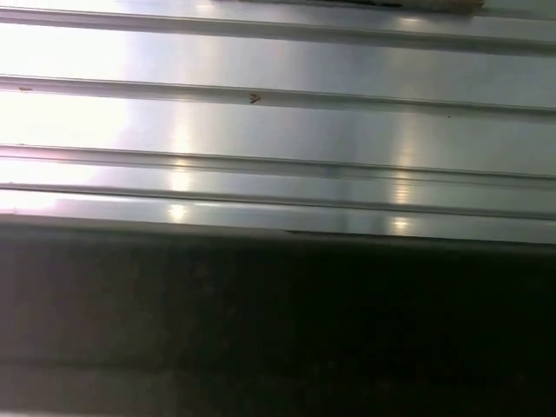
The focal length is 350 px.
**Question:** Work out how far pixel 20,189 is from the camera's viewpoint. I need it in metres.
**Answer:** It's roughly 0.201 metres from the lens.

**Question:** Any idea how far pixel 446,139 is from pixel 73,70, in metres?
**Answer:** Close to 0.224 metres.

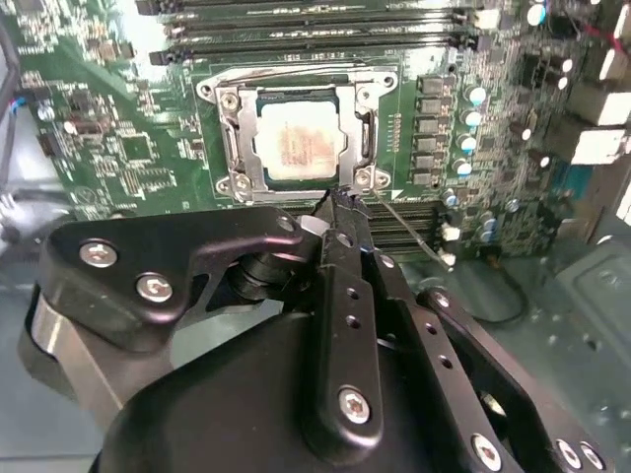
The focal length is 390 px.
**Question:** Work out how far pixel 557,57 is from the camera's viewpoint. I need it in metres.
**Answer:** It's roughly 0.188 metres from the lens.

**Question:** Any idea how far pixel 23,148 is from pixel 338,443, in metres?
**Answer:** Close to 0.261 metres.

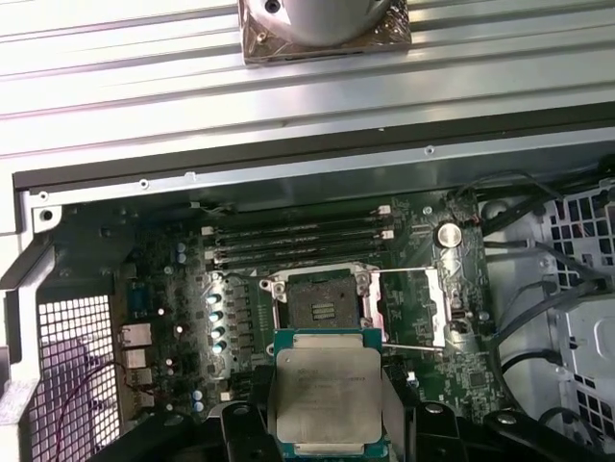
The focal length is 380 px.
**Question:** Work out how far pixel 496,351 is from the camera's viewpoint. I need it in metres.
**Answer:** It's roughly 0.307 metres from the lens.

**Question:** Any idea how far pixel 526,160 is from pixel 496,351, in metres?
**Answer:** Close to 0.154 metres.

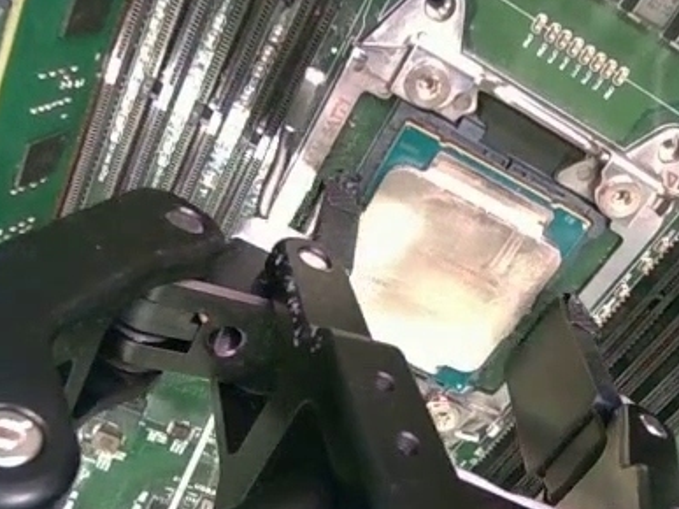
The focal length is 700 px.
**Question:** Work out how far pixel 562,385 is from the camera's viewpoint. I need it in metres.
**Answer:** It's roughly 0.128 metres from the lens.

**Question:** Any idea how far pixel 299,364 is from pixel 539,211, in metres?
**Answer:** Close to 0.070 metres.

